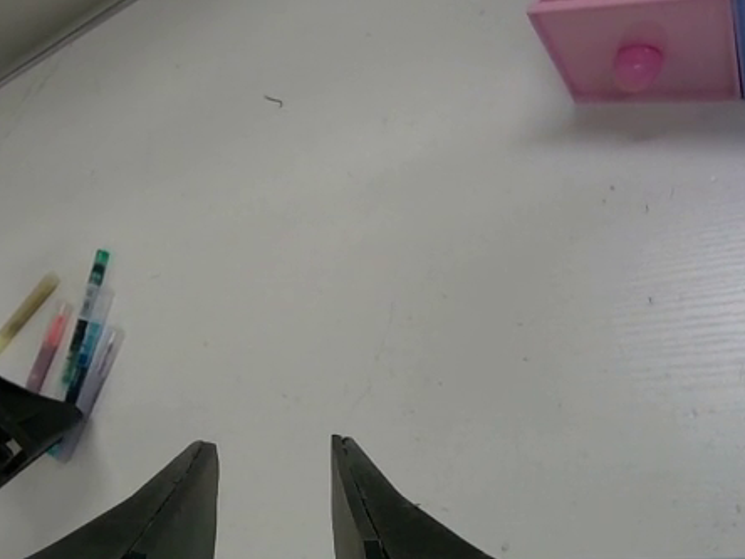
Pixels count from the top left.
lens-to-pink container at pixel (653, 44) distance = 10.6 inches
required lateral move for the pink container = right
